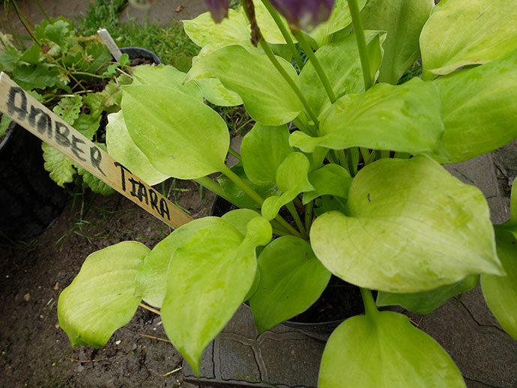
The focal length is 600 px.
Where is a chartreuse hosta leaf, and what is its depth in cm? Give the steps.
Position in the image: (407, 228)
Endpoints: (310, 233), (491, 225)
Size in pixels = sqrt((491 - 310)**2 + (233 - 225)**2) = 181 px
True size ~ 12.6 cm
Depth = focal length * true size / size in pixels = 600 * 12.6 / 181 = 41.8 cm
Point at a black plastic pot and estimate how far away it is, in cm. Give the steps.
Position in the image: (334, 299)
Endpoints: (213, 204), (346, 317)
Size in pixels = sqrt((346 - 213)**2 + (317 - 204)**2) = 175 px
True size ~ 17.5 cm
Depth = focal length * true size / size in pixels = 600 * 17.5 / 175 = 60.0 cm
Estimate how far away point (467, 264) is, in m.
0.386
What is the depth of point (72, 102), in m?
0.825
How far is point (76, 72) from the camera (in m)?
0.876
